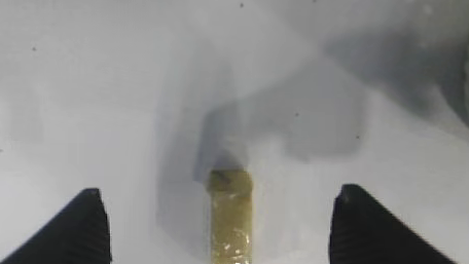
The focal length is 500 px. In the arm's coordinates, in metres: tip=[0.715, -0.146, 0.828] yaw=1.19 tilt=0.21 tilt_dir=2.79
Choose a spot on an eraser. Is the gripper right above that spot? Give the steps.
Eraser: pixel (231, 238)
Where the gripper would land: (215, 163)
Error right in the image ≈ 0.004 m
Error up in the image ≈ -0.016 m
Image right, in the arm's axes = (cos(yaw), sin(yaw)) = (cos(1.19), sin(1.19)) = (0.372, 0.928)
Image up, in the arm's axes = (-sin(yaw), cos(yaw)) = (-0.928, 0.372)
Move = error right × image right + error up × image up = 0.004 × (0.372, 0.928) + (-0.016) × (-0.928, 0.372) = (0.016, -0.002) m
New position = tip + move = (0.715, -0.146) + (0.016, -0.002) = (0.731, -0.148) m
Distance to move = √(0.016² + (-0.002)²) = 0.016 m
Lined up (within 0.02 m)? 0.016 < 0.02, so yes
